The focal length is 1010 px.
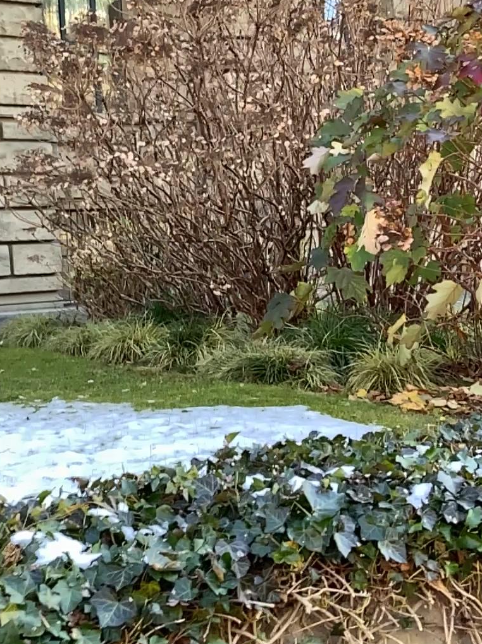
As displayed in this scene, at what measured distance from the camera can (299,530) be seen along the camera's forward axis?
75.7 inches

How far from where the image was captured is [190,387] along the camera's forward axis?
4.78m

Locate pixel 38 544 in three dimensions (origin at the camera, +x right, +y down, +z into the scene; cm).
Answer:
(-37, 41, 184)

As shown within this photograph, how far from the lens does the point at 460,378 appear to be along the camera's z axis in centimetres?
467

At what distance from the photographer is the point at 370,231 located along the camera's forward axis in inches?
149

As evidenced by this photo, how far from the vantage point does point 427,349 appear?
4.51 metres

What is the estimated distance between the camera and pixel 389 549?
6.48 feet

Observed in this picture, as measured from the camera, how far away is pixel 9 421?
4.04 m

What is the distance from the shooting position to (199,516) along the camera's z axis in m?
1.98

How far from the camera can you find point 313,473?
2175 mm
